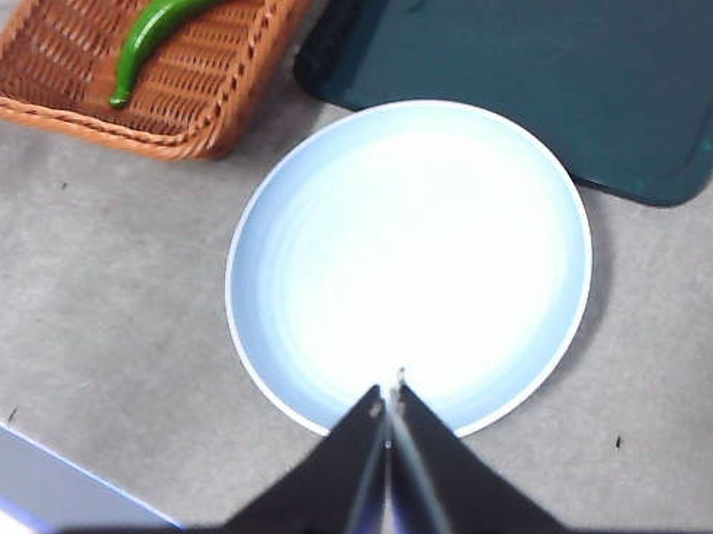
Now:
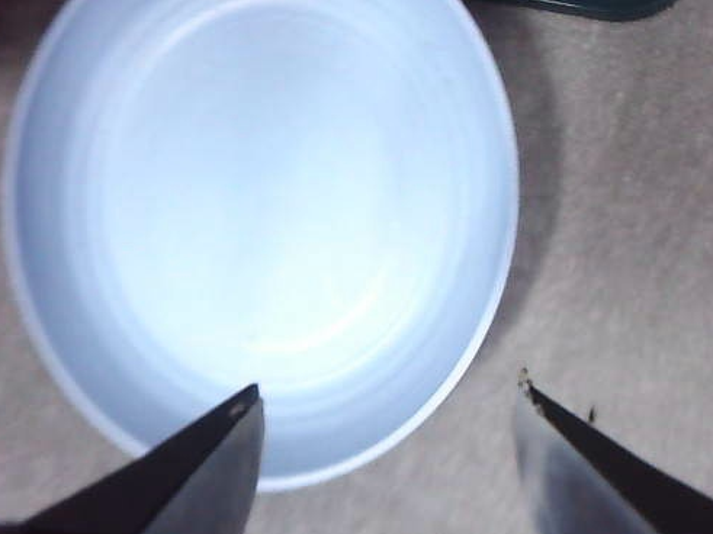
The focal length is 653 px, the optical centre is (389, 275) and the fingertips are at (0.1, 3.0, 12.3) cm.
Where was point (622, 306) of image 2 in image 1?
[644, 370]
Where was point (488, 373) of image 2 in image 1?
[549, 404]
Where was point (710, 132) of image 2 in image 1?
[705, 274]
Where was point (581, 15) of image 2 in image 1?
[631, 199]
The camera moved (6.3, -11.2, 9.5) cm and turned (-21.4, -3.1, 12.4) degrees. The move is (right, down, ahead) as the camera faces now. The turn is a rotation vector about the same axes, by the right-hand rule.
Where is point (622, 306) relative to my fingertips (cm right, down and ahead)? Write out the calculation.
Same point in image 1: (644, 370)
Lens distortion: small
With the camera's turn undone = (644, 370) rotated by (21.4, 3.1, -12.4) degrees = (683, 59)
Disparity in y = 59 − 306 = -247 px
Pixels from centre = 59 − 275 = -216 px
Depth = (focal length × move down − pixels from centre × move ahead) ÷ disparity = (653 × (-11.2) − (-216) × 9.5) ÷ (-247) = (-7313.6 − (-2052)) ÷ (-247) = -5261.6 ÷ (-247) = 21.3 cm
Right of the camera = (x − centre x) × depth ÷ focal length = (622 − 389) × 21.3 ÷ 653 = 7.6 cm
Down from the camera = (y − centre y) × depth ÷ focal length = (306 − 275) × 21.3 ÷ 653 = 1.0 cm
From the fingertips = (right, down, depth) − fingertips = (7.6, 1.0, 21.3) − (0.1, 3.0, 12.3) = (7.5, -2.0, 9.0) cm
Would closing now pinch that exact spot? no
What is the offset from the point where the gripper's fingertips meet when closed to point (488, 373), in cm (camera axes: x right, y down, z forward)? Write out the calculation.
Same point in image 1: (549, 404)
Lens distortion: small
With the camera's turn undone = (549, 404) rotated by (21.4, 3.1, -12.4) degrees = (586, 117)
Disparity in y = 117 − 373 = -256 px
Pixels from centre = 117 − 275 = -158 px
Depth = (focal length × move down − pixels from centre × move ahead) ÷ disparity = (653 × (-11.2) − (-158) × 9.5) ÷ (-256) = (-7313.6 − (-1501)) ÷ (-256) = -5812.6 ÷ (-256) = 22.7 cm
Right of the camera = (x − centre x) × depth ÷ focal length = (488 − 389) × 22.7 ÷ 653 = 3.4 cm
Down from the camera = (y − centre y) × depth ÷ focal length = (373 − 275) × 22.7 ÷ 653 = 3.4 cm
From the fingertips = (right, down, depth) − fingertips = (3.4, 3.4, 22.7) − (0.1, 3.0, 12.3) = (3.3, 0.4, 10.4) cm
Would closing now pinch that exact spot? no
